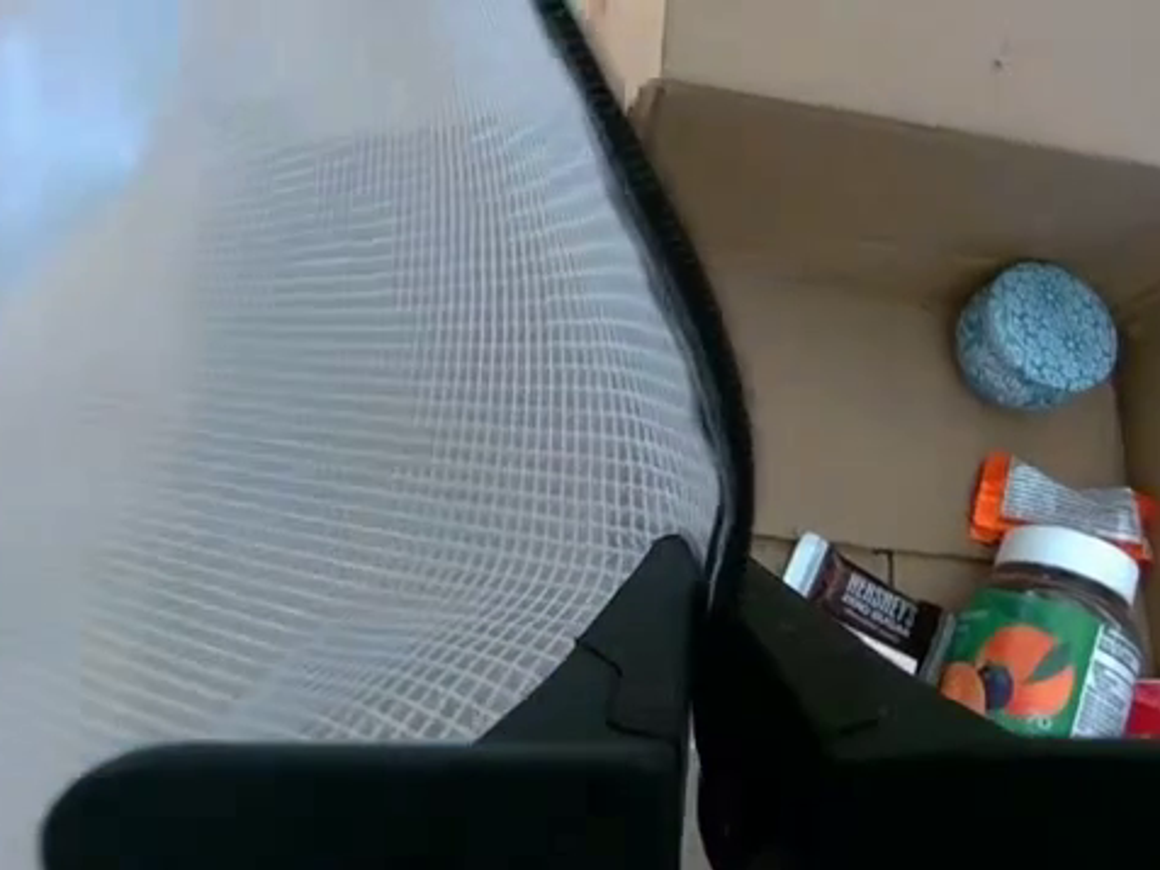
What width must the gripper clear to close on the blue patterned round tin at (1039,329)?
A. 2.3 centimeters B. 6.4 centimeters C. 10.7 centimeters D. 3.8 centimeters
B
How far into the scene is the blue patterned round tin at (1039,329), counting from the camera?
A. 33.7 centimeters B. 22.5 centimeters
A
